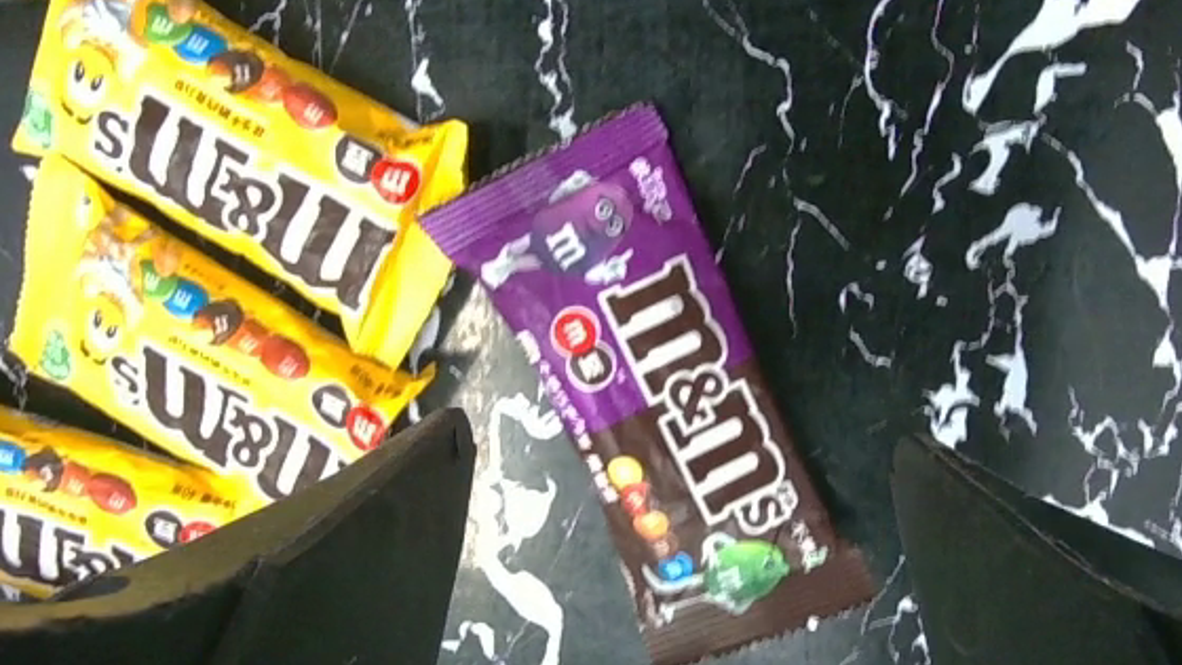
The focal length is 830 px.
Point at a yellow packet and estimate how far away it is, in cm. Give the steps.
Position in the image: (180, 108)
Endpoints: (42, 36), (444, 256)
Size in the image = √((444 − 42)² + (256 − 36)²) = 458 px
Real size ≈ 11.7 cm
Depth = focal length × real size ÷ size in the image = 830 × 11.7 ÷ 458 = 21.2 cm
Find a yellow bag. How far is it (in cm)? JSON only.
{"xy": [91, 505], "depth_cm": 23.0}
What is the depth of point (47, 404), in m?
0.249
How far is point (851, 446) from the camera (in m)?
0.218
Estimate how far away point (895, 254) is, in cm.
20.6
